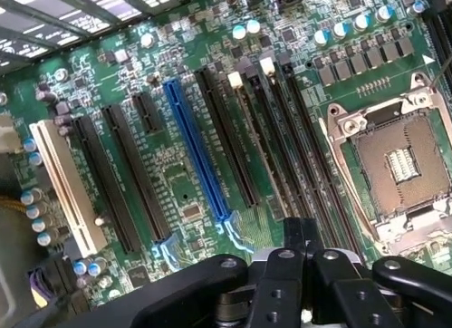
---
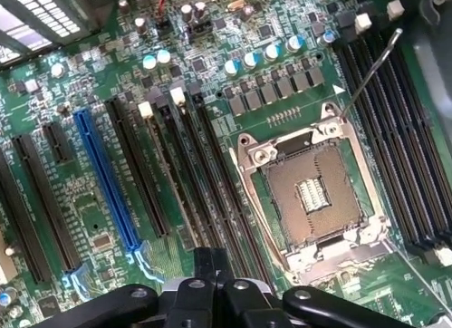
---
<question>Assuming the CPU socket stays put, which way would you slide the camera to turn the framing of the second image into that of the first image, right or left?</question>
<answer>left</answer>
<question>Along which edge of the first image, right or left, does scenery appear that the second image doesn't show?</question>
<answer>left</answer>
